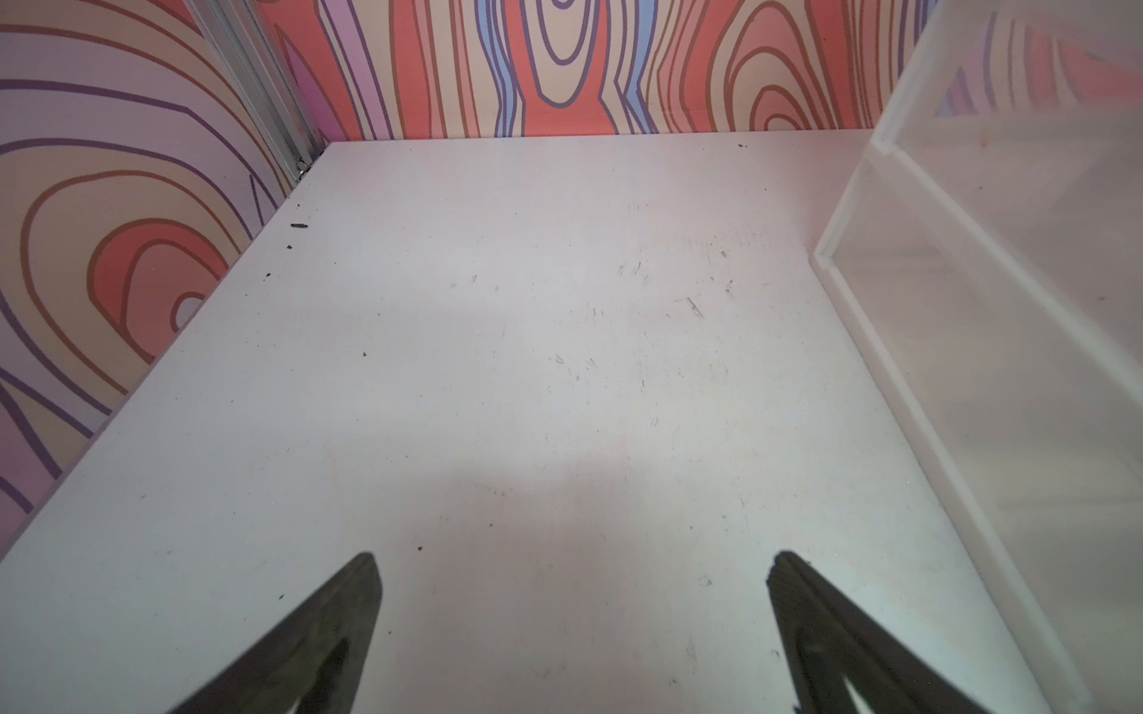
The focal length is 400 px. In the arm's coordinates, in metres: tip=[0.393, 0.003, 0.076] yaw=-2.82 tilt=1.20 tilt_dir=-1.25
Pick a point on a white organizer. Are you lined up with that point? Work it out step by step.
White organizer: pixel (978, 256)
Going straight down, the gripper lands at: (577, 628)
Gap right in the image ≈ 0.151 m
Gap up in the image ≈ 0.096 m
Image right, in the arm's axes = (cos(yaw), sin(yaw)) = (cos(-2.82), sin(-2.82)) = (-0.949, -0.316)
Image up, in the arm's axes = (-sin(yaw), cos(yaw)) = (0.316, -0.949)
Move = gap right × image right + gap up × image up = 0.151 × (-0.949, -0.316) + 0.096 × (0.316, -0.949) = (-0.113, -0.139) m
New position = tip + move = (0.393, 0.003) + (-0.113, -0.139) = (0.280, -0.136) m
Distance to move = √((-0.113)² + (-0.139)²) = 0.179 m
Lined up (within 0.02 m)? 0.179 ≥ 0.02, so no
